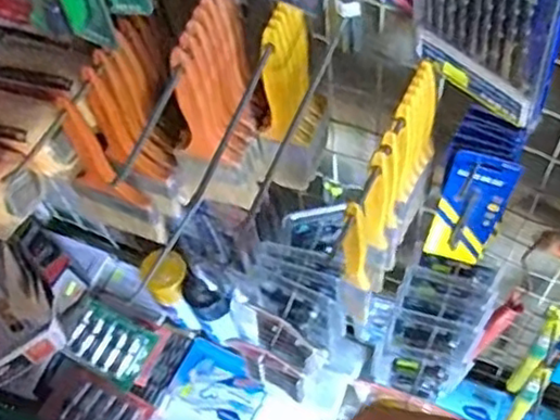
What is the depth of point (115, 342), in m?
1.08
